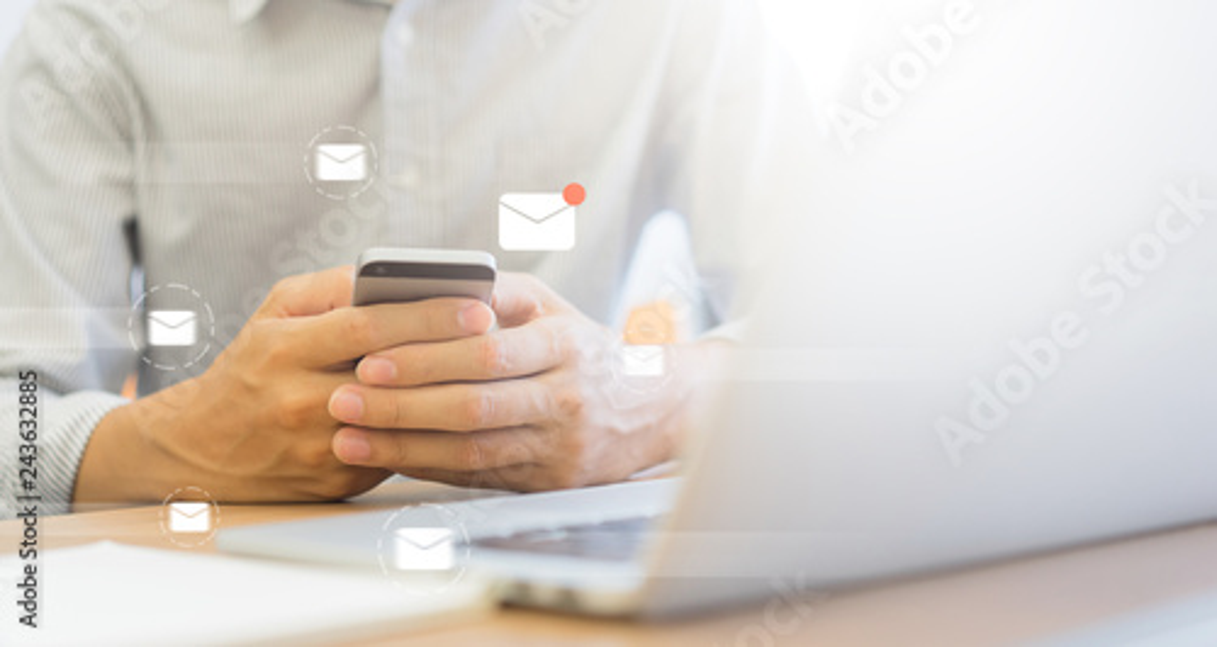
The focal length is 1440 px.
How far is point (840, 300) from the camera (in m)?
0.44
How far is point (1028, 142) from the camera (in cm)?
46.9
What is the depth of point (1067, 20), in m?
0.48
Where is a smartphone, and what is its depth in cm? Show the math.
Pixel: (422, 276)
Opposite edges: (356, 278), (497, 273)
Apparent span = √((497 - 356)² + (278 - 273)²) = 141 px
True span ≈ 6.5 cm
Distance = focal length × true span / apparent span = 1440 × 6.5 / 141 = 66.4 cm
